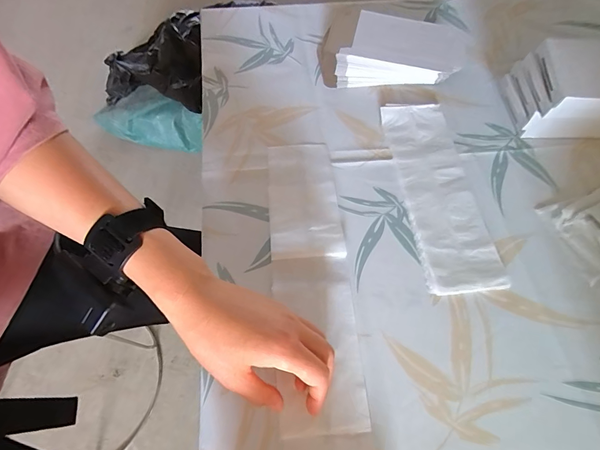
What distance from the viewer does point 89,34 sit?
140.8 centimetres

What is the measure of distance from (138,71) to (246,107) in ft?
2.123

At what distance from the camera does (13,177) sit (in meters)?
0.249

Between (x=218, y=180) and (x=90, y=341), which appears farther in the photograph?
(x=90, y=341)

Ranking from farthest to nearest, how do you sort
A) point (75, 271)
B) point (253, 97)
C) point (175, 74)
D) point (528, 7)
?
point (175, 74) → point (528, 7) → point (253, 97) → point (75, 271)

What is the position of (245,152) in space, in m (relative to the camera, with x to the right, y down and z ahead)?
(-0.068, -0.090, 0.434)

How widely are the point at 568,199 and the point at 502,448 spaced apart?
29.1 centimetres

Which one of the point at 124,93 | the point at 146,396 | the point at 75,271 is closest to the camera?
the point at 75,271

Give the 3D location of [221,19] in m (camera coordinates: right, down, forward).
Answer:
(-0.127, -0.333, 0.563)

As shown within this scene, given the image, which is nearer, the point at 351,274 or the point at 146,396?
the point at 351,274

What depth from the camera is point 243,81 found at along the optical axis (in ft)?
1.634

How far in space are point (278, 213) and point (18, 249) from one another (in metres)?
0.254

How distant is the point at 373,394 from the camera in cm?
30.9

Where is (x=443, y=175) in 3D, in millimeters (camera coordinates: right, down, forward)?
(175, -61, 426)

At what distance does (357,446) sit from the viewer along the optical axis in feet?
0.957

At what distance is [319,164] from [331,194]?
0.047 m

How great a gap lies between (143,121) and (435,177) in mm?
840

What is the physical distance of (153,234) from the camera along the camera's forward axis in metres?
0.261

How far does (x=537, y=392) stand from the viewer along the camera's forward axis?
317 millimetres

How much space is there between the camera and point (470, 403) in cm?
31.1

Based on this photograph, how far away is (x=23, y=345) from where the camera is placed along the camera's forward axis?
0.354m

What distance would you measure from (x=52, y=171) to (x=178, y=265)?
112 millimetres

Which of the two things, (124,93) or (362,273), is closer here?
(362,273)
